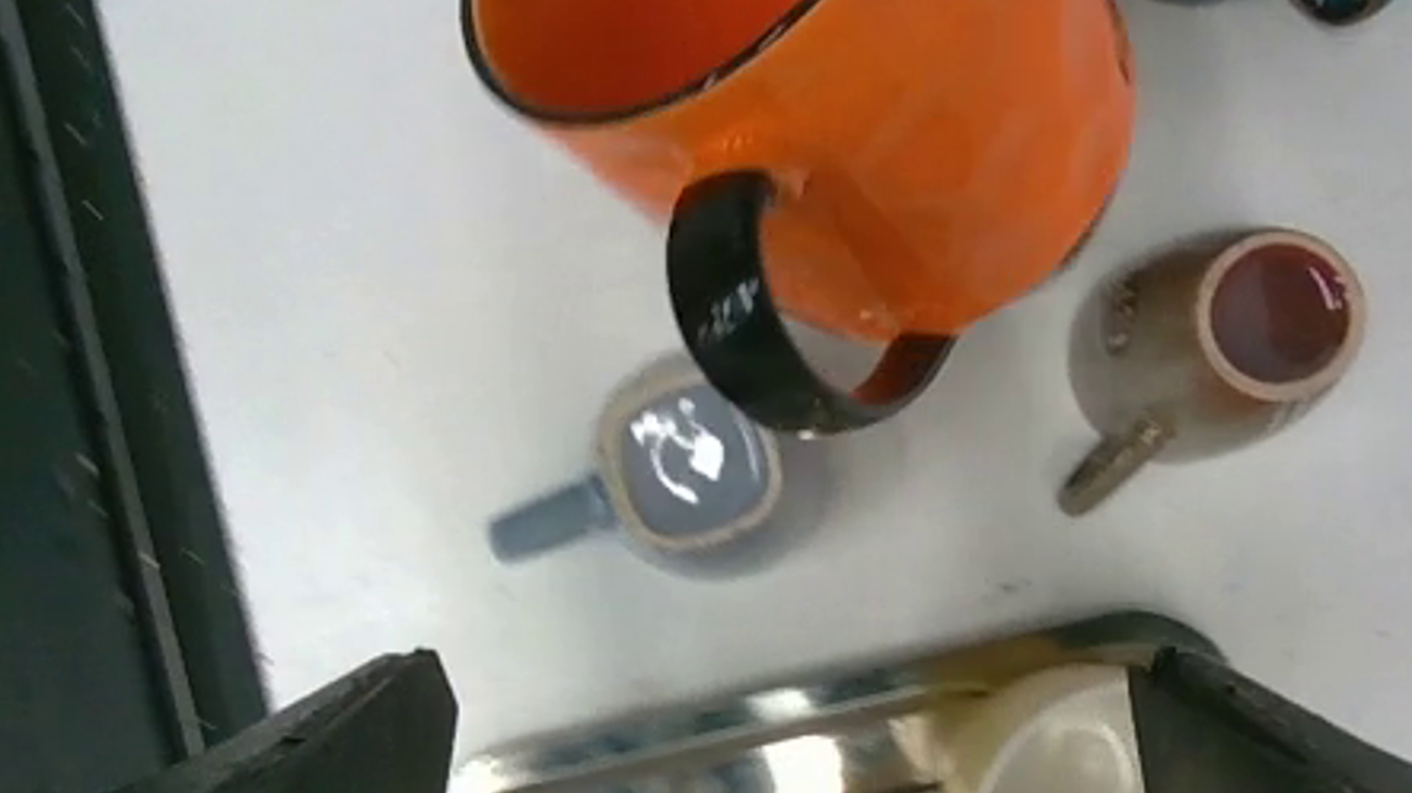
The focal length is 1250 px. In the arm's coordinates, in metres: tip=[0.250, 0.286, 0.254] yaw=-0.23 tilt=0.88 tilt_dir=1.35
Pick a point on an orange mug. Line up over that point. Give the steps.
Orange mug: at (836, 49)
Where the gripper would land: (812, 597)
Error right in the image ≈ 0.006 m
Error up in the image ≈ 0.081 m
Image right, in the arm's axes = (cos(yaw), sin(yaw)) = (cos(-0.23), sin(-0.23)) = (0.974, -0.228)
Image up, in the arm's axes = (-sin(yaw), cos(yaw)) = (0.228, 0.974)
Move = error right × image right + error up × image up = 0.006 × (0.974, -0.228) + 0.081 × (0.228, 0.974) = (0.024, 0.078) m
Target = tip + move = (0.250, 0.286) + (0.024, 0.078) = (0.274, 0.364) m
Distance to move = √(0.024² + 0.078²) = 0.082 m
Lined up to begin with (within 0.02 m)? 0.082 ≥ 0.02, so no
